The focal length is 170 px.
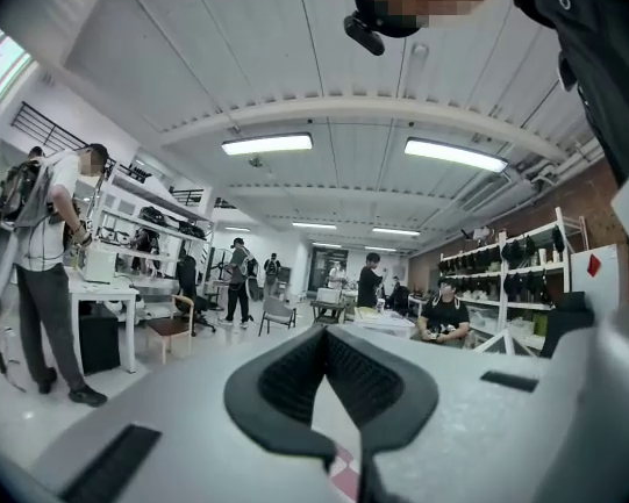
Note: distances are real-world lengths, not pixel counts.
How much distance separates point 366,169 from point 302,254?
10.225 feet

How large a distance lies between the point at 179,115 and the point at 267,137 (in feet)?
4.687

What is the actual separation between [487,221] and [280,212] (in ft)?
17.178

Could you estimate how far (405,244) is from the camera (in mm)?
4424

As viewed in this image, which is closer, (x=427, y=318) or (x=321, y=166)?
(x=427, y=318)

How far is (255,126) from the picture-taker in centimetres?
190.8

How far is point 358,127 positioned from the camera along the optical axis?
5.736 feet

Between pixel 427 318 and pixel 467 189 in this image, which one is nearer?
pixel 427 318

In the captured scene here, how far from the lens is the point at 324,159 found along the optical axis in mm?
2485

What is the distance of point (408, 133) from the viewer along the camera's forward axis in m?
1.653

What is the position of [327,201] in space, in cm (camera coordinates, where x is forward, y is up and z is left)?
(392.1, 115.4, -29.0)

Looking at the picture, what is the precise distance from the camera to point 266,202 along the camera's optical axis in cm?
442.3

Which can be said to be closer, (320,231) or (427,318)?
(427,318)

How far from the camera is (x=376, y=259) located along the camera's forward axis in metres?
2.428

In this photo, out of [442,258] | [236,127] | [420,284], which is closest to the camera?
[236,127]

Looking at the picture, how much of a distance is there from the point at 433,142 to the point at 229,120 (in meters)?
2.201

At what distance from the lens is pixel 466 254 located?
8.638ft

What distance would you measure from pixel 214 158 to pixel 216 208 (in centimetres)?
290.1

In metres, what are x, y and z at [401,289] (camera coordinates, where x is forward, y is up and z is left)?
(5.099, -1.236, -2.730)

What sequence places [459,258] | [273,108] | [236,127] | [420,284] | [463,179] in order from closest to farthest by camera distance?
[273,108] → [236,127] → [463,179] → [459,258] → [420,284]

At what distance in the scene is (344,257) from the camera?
479.6 centimetres

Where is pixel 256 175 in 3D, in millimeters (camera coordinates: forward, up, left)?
(3222, 1488, 1165)

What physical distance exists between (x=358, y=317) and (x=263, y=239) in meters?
4.072
